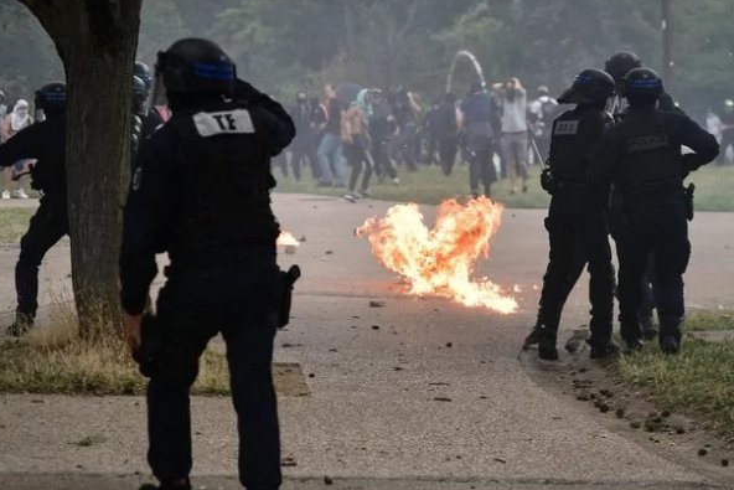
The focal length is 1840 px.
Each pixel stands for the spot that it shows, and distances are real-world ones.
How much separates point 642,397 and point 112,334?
2894mm

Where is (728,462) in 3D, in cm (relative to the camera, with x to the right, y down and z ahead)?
(165, 99, 841)

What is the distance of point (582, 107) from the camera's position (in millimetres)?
11557

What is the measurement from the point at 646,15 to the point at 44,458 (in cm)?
5890

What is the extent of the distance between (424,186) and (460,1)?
31.0 m

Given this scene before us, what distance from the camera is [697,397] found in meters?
9.57

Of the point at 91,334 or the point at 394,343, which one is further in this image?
the point at 394,343

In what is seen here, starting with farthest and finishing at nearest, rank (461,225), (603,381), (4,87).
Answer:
(4,87), (461,225), (603,381)

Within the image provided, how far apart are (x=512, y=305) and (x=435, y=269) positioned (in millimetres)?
1165

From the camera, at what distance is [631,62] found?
40.9 feet

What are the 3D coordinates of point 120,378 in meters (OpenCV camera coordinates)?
(-1.23, 0.67, 9.25)

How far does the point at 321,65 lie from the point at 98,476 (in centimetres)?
6476

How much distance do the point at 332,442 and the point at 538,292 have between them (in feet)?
24.8

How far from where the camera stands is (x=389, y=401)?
951cm

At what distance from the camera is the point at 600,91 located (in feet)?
37.6

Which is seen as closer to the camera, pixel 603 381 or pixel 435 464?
pixel 435 464

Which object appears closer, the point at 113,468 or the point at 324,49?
the point at 113,468

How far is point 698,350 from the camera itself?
11308 millimetres

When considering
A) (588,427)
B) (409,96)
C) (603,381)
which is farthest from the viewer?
(409,96)

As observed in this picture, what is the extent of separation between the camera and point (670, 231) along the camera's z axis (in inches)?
443

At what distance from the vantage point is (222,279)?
20.6 ft

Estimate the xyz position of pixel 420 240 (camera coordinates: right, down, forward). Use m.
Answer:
(0.46, -0.04, 15.68)

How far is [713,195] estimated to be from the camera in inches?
1331
